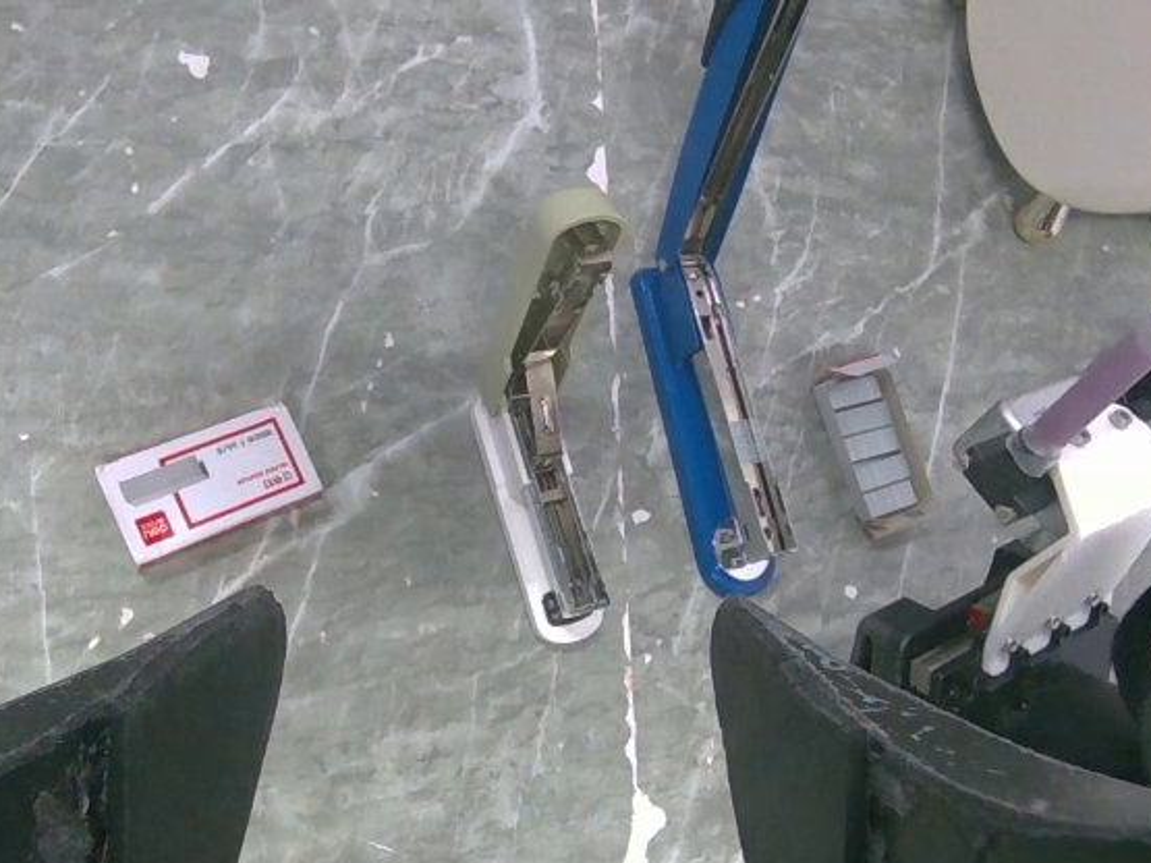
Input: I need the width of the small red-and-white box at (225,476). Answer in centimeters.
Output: 3.7 cm
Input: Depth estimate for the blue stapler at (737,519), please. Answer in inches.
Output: 15.1 in.
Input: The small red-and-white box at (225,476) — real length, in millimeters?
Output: I'd put the small red-and-white box at (225,476) at 68 mm.
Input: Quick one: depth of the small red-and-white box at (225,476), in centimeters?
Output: Depth: 31.5 cm.
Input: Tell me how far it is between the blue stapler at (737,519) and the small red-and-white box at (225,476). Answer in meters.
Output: roughly 0.209 m
